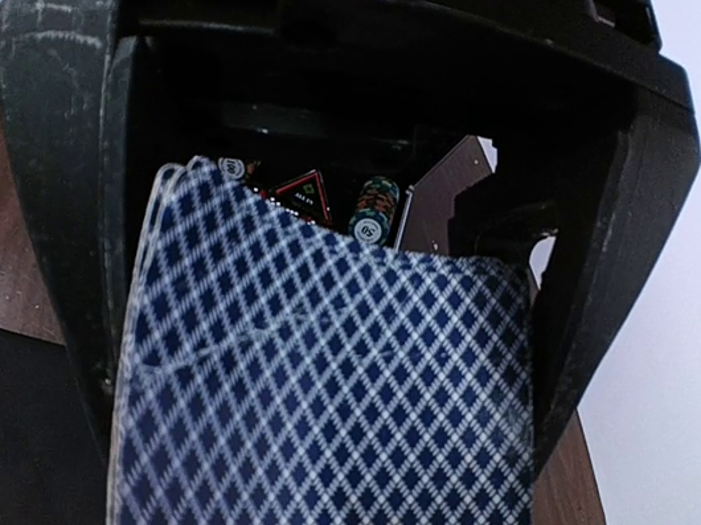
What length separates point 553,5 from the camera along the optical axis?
0.051m

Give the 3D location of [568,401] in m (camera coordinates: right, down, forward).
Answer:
(0.034, 0.022, 0.063)

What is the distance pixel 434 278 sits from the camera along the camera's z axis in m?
0.064

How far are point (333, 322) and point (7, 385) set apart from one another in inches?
11.72

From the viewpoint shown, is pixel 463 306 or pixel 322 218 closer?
pixel 463 306

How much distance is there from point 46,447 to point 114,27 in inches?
11.64

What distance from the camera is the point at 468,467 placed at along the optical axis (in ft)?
0.184

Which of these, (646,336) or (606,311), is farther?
(646,336)

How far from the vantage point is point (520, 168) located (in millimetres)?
80

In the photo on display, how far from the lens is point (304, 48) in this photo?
0.057 metres

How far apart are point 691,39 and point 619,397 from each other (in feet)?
1.521

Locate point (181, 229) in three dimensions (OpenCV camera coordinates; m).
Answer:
(-0.021, -0.004, 0.052)

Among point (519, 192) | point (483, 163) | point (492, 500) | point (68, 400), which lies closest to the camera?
point (492, 500)

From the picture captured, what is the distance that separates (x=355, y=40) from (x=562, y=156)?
0.126ft

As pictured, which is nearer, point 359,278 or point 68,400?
point 359,278

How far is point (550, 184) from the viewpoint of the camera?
7.0 cm

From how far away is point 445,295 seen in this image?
0.063 m

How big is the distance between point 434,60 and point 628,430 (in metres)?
0.561

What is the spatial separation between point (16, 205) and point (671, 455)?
709 millimetres

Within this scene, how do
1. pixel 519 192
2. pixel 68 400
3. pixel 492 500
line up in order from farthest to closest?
pixel 68 400
pixel 519 192
pixel 492 500

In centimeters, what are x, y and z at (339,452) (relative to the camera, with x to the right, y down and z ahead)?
(-0.2, 2.4, 5.3)

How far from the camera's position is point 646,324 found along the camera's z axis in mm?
451

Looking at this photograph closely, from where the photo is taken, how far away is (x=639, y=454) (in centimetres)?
43.0
